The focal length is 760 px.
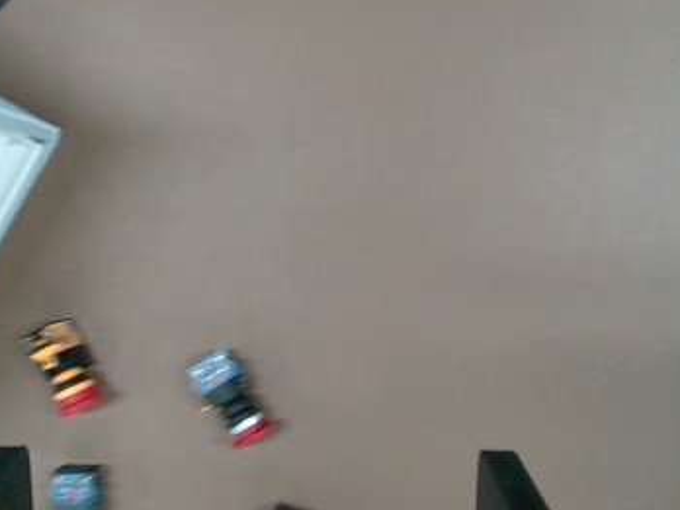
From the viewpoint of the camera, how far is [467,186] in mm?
634

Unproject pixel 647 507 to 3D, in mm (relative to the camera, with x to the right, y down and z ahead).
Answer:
(251, 206, 644)

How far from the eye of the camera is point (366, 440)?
0.641m

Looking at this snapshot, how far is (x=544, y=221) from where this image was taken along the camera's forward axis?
635 millimetres

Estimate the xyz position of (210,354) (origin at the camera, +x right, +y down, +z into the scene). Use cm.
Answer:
(-11.0, 8.3, 63.8)

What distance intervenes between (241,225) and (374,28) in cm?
20.0

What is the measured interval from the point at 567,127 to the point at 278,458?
14.38 inches

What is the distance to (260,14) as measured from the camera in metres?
0.627

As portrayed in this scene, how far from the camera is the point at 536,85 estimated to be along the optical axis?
2.071 ft

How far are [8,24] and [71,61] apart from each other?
65 millimetres

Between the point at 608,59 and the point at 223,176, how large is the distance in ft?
1.100

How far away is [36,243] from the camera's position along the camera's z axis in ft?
2.080

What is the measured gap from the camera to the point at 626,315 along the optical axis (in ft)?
2.095

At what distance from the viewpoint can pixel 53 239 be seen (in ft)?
2.081

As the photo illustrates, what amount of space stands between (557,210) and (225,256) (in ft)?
0.915

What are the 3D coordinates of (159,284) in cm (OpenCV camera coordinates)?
(-15.3, 2.4, 63.6)

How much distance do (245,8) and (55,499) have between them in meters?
0.435

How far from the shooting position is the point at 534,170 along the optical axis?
63.4 centimetres

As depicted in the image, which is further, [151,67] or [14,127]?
[151,67]

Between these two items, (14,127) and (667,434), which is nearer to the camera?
(14,127)

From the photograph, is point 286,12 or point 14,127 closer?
point 14,127
